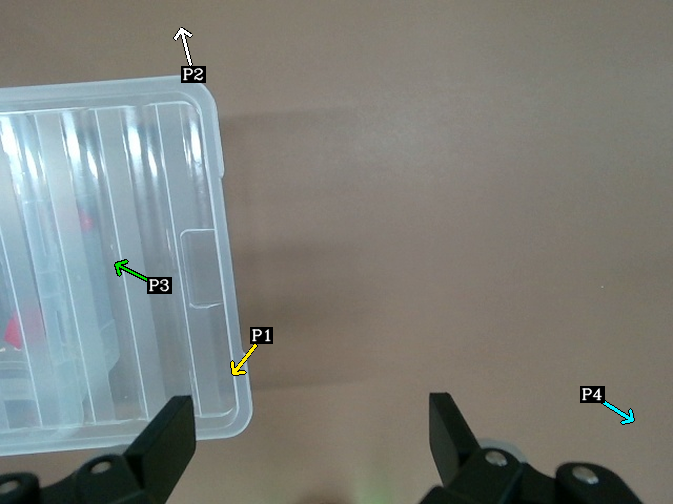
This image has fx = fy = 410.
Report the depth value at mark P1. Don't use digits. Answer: Forty-six centimetres.
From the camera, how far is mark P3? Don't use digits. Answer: Forty-six centimetres.
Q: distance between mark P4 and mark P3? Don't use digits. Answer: Eighty-two centimetres.
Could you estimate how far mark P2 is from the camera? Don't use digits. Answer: Fifty-five centimetres.
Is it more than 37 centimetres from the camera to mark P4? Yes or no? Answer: Yes.
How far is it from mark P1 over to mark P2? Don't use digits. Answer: Forty-six centimetres.
